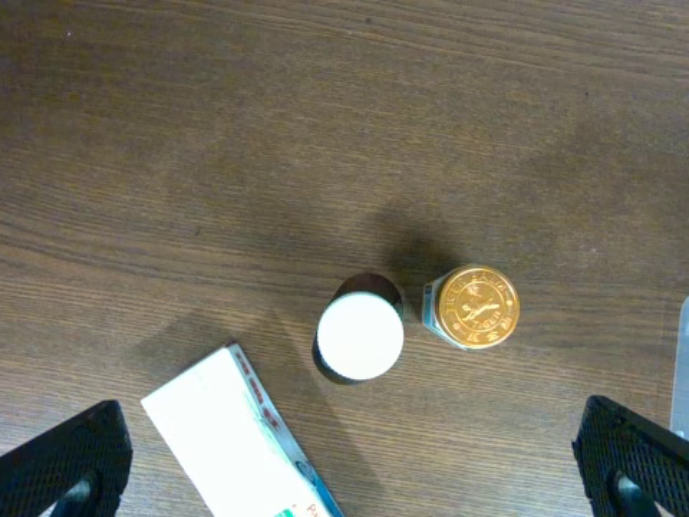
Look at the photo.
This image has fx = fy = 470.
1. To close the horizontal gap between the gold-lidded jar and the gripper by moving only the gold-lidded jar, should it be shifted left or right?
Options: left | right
left
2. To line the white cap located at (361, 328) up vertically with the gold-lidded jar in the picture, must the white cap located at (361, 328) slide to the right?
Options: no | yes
yes
